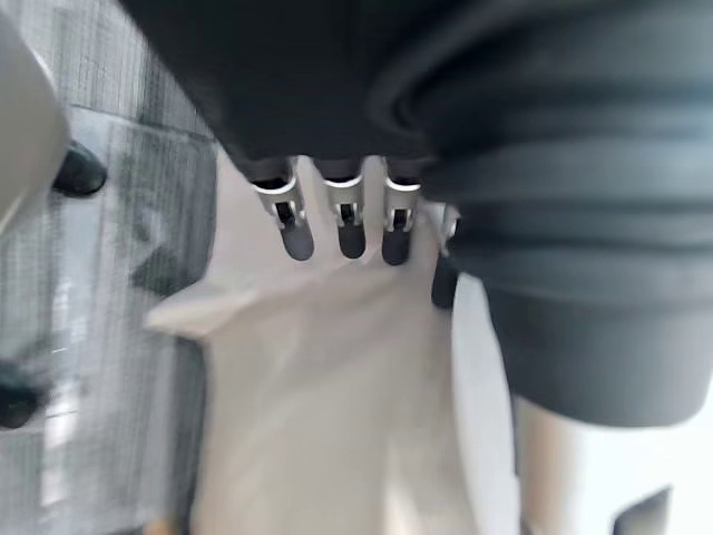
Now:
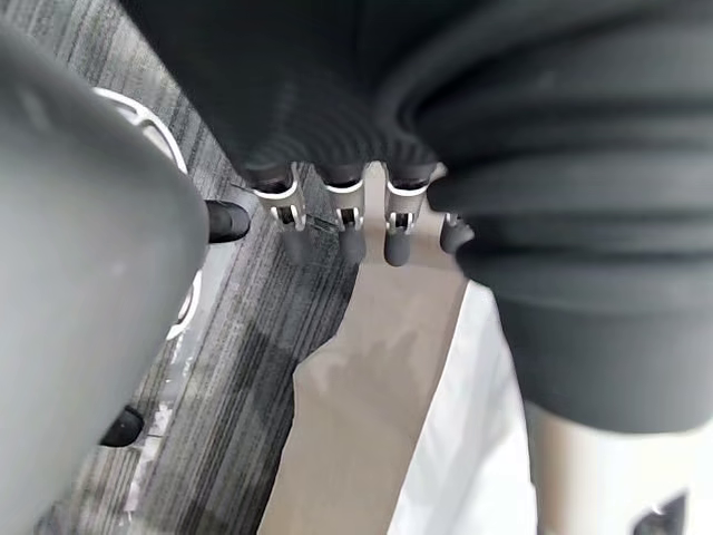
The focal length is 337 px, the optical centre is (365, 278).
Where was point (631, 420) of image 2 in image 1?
on the gripper
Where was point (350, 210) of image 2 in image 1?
moved
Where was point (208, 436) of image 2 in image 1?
[126, 404]
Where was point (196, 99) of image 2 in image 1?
on the gripper
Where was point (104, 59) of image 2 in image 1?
out of view
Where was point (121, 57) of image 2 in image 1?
out of view
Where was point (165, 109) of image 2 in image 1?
out of view
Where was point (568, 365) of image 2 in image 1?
on the gripper
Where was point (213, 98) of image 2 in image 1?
on the gripper
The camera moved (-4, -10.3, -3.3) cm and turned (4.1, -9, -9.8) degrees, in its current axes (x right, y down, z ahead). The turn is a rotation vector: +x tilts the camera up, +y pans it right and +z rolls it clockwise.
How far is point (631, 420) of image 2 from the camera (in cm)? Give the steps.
In image 1: it moves with the camera, so can't triangulate
Depth ≈ 6.6 cm
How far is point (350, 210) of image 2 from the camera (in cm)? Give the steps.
In image 1: it moved, so can't triangulate
Depth ≈ 15.9 cm
